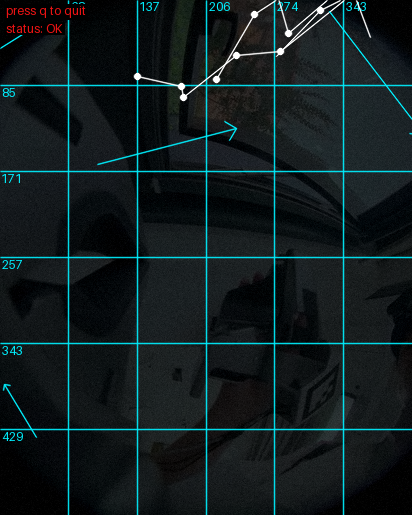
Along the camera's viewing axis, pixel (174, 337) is 18.0 centimeters out.
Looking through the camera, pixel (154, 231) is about 22.8 centimeters away.
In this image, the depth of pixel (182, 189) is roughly 19.4 centimeters.
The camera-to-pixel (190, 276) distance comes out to 21.6 centimeters.
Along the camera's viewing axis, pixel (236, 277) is 22.9 centimeters out.
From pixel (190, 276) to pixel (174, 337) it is 11.0 centimeters.
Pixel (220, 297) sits 21.3 centimeters from the camera.
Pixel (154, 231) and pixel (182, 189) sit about 10.0 centimeters from each other.
